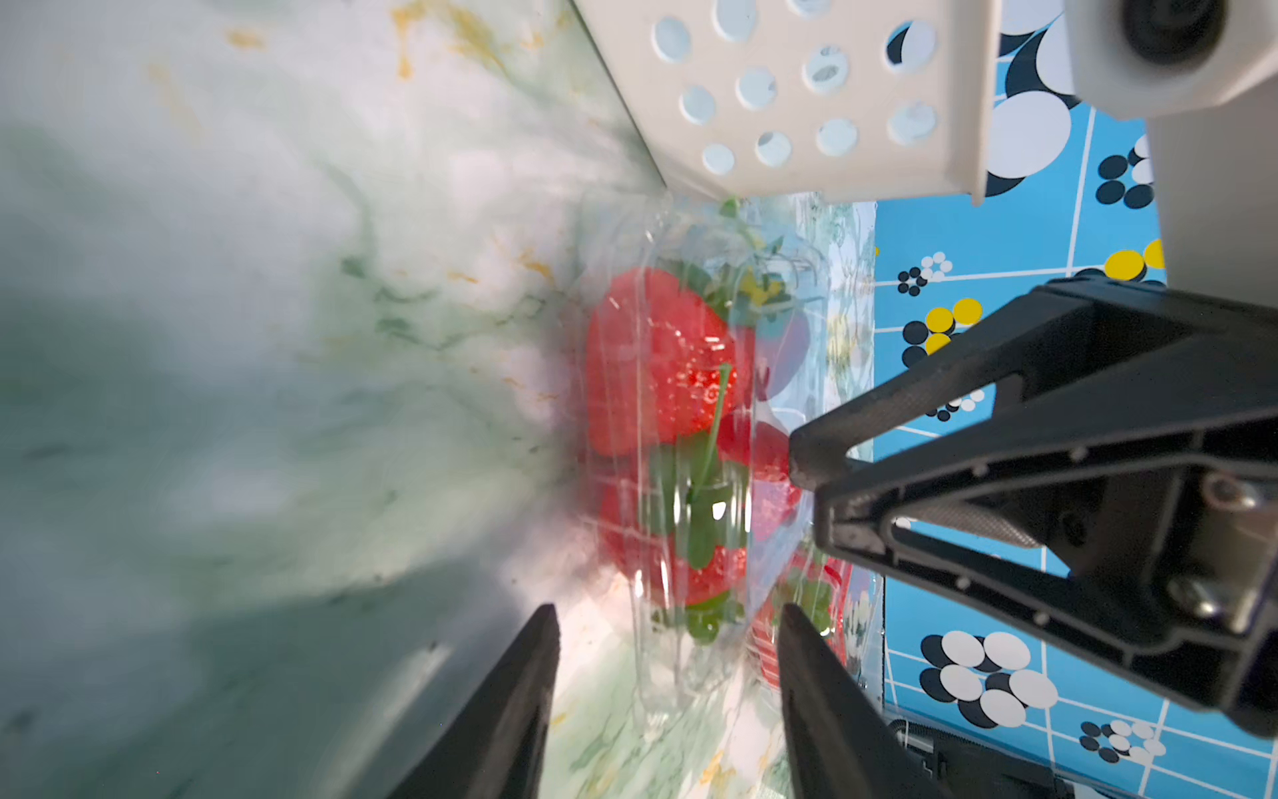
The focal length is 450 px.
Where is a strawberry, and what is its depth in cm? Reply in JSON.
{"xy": [659, 342], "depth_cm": 9.9}
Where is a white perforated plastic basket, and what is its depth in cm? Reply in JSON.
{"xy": [769, 95], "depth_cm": 10.6}
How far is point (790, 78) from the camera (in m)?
0.10
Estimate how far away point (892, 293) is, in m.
0.56
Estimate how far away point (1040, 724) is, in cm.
56.3
